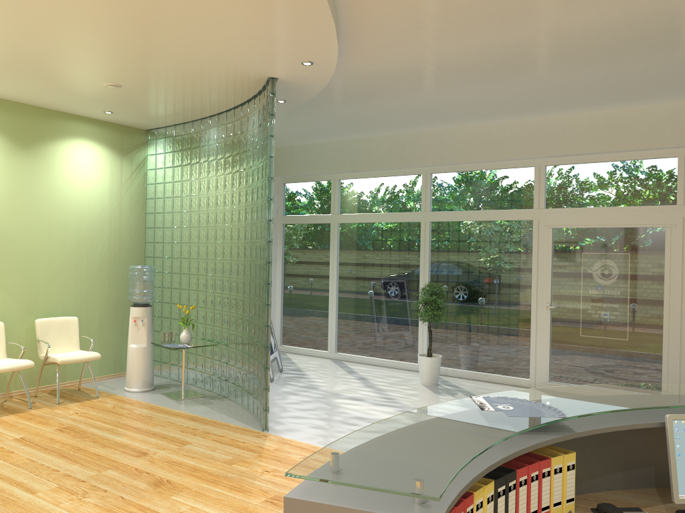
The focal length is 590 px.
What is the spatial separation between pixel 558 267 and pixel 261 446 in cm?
448

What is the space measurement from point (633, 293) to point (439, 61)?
3764 millimetres

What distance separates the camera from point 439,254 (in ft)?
28.0

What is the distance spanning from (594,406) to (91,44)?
454 cm

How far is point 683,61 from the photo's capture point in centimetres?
533

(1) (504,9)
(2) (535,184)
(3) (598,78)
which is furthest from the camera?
(2) (535,184)

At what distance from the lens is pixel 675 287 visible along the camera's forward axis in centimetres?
681

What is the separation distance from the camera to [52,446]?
5061mm

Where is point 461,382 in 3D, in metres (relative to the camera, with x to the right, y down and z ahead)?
(1.61, 1.70, 8.00)

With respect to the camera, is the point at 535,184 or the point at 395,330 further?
the point at 395,330

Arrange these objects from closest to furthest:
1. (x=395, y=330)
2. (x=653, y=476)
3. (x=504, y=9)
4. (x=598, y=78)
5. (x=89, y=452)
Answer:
(x=653, y=476)
(x=504, y=9)
(x=89, y=452)
(x=598, y=78)
(x=395, y=330)

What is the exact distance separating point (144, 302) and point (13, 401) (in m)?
1.73

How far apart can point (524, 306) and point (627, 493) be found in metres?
5.47

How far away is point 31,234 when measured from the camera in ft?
22.6

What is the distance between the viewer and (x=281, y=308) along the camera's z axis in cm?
1025

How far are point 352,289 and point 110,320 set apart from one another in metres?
3.61

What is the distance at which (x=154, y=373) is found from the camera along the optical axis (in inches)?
316

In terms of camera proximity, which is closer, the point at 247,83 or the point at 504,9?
the point at 504,9

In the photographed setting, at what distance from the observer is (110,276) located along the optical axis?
775 centimetres

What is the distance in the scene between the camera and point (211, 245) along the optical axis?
283 inches

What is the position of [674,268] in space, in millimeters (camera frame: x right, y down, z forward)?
(3818, 135, 6819)

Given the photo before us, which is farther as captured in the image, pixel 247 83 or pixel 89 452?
pixel 247 83

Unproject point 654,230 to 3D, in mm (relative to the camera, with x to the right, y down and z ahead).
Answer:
(3660, -310, 6957)
